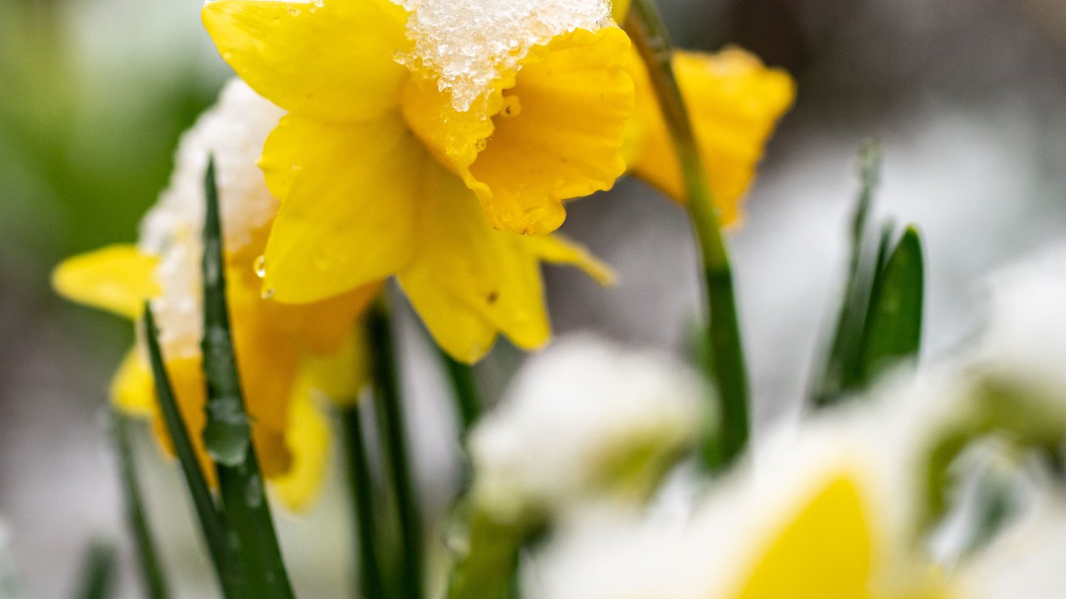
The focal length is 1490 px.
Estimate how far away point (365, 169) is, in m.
0.179
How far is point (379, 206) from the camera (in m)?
0.181
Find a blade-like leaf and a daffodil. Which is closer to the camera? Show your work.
Blade-like leaf: at (851, 289), depth ~ 22.9 cm
Daffodil: at (422, 89), depth ~ 17.5 cm
Comparison: 17.5 < 22.9
Answer: daffodil
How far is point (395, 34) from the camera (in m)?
0.174
